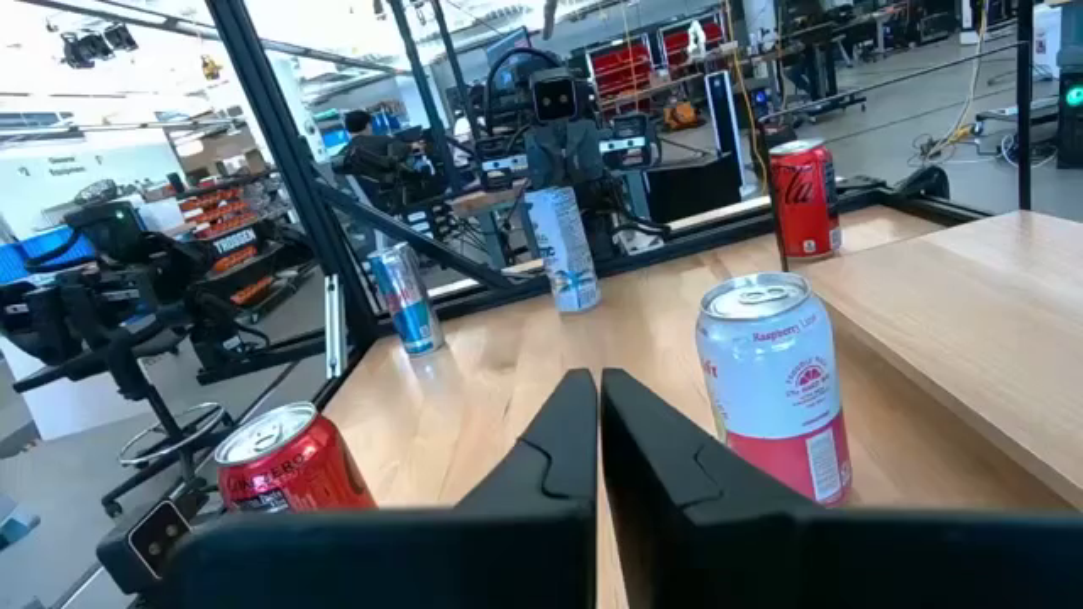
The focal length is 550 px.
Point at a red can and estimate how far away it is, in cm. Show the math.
Pixel: (802, 168)
Edge pixels: (774, 202), (836, 196)
Span in the image = sqrt((836 - 774)^2 + (202 - 196)^2) = 62 px
True span: about 6.3 cm
Depth = focal length * true span / span in the image = 550 * 6.3 / 62 = 55.9 cm
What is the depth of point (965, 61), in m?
3.77
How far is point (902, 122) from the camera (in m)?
3.85
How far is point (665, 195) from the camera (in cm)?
250.2
